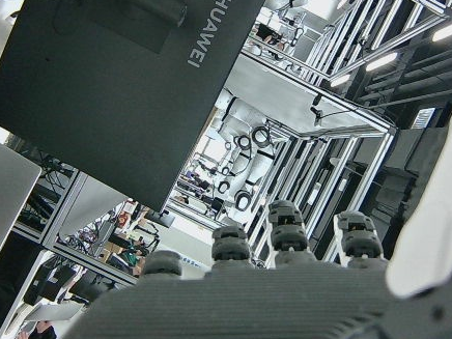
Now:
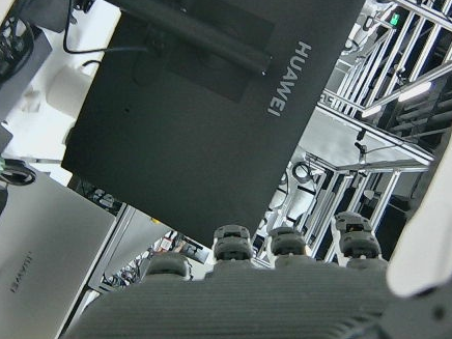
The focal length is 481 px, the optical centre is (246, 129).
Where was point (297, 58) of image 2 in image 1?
[217, 10]
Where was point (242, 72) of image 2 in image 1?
[162, 23]
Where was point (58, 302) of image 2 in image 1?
out of view
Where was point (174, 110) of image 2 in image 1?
[95, 60]
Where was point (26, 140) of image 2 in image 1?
out of view
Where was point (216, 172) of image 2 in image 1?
[136, 123]
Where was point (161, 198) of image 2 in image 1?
[82, 148]
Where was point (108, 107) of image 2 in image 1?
[28, 56]
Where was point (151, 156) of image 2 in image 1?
[72, 106]
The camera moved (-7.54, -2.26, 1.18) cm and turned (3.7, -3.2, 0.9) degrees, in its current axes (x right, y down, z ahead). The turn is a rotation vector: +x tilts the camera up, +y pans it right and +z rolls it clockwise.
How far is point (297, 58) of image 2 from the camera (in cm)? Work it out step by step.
Same point in image 1: (217, 10)
Lens distortion: small
Corrected for the turn = (217, 10) rotated by (-3.7, 3.2, -0.9) degrees = (243, 43)
Shift in x = 243 - 297 = -54 px
Pixels from centre = 243 - 246 = -3 px
Depth = (focal length * move right - pixels from centre * move ahead) / shift = (481 * (-7.54) - (-3) * 1.18) / (-54) = (-3626.74 - (-3.54)) / (-54) = -3623.2 / (-54) = 67.1 cm
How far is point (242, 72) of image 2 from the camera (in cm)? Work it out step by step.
Same point in image 1: (162, 23)
Lens distortion: small
Corrected for the turn = (162, 23) rotated by (-3.7, 3.2, -0.9) degrees = (189, 57)
Shift in x = 189 - 242 = -53 px
Pixels from centre = 189 - 246 = -57 px
Depth = (focal length * move right - pixels from centre * move ahead) / shift = (481 * (-7.54) - (-57) * 1.18) / (-53) = (-3626.74 - (-67.26)) / (-53) = -3559.48 / (-53) = 67.2 cm
